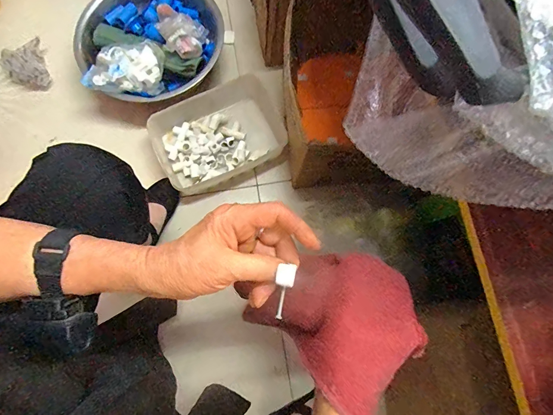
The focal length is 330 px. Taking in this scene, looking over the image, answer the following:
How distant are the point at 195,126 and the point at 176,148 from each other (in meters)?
0.073

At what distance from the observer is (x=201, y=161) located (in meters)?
0.790

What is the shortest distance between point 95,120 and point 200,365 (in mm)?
672

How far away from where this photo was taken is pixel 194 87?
762 millimetres

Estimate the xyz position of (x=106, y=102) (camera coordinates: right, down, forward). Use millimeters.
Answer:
(-434, -268, 820)

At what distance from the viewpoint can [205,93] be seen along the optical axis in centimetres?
77.3

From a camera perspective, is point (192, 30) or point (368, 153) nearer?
point (368, 153)

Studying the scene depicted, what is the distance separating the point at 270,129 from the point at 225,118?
0.488 feet

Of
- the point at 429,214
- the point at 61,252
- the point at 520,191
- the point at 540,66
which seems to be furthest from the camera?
the point at 429,214

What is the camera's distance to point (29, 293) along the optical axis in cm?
26.3

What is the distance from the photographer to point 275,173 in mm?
820

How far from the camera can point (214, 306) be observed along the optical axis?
740 millimetres

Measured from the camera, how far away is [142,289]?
262 mm

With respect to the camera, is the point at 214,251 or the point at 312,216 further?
the point at 312,216

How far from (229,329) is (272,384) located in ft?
0.488

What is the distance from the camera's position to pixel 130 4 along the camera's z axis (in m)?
0.813

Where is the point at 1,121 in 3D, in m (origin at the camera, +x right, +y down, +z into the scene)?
(-0.736, -0.229, 0.842)

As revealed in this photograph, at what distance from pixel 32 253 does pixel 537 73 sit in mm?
343

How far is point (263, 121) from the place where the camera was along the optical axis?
0.917 meters

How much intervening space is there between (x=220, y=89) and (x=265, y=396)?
2.306ft

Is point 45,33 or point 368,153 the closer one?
point 368,153

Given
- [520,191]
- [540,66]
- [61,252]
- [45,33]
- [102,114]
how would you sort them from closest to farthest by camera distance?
[540,66]
[520,191]
[61,252]
[102,114]
[45,33]

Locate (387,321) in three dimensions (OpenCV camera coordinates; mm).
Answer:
(81, 84, 254)
